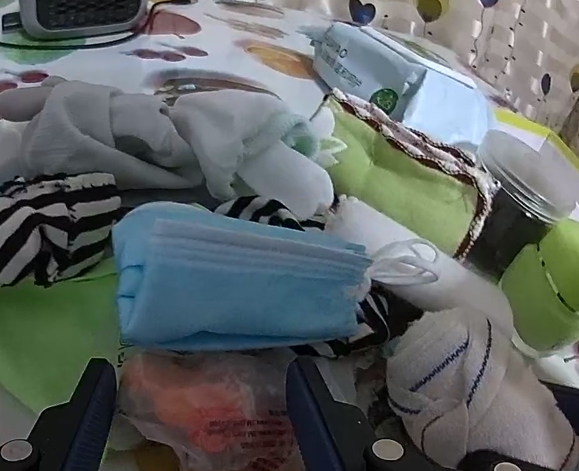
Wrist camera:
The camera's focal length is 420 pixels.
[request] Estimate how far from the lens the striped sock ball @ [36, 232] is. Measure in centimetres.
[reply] 11
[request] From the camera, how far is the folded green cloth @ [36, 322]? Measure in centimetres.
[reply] 12
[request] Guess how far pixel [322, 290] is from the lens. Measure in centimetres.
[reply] 13
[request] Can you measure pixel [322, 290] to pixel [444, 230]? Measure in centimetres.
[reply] 10
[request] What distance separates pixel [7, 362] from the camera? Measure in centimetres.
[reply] 11
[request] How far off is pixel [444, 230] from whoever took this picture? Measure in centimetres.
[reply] 20
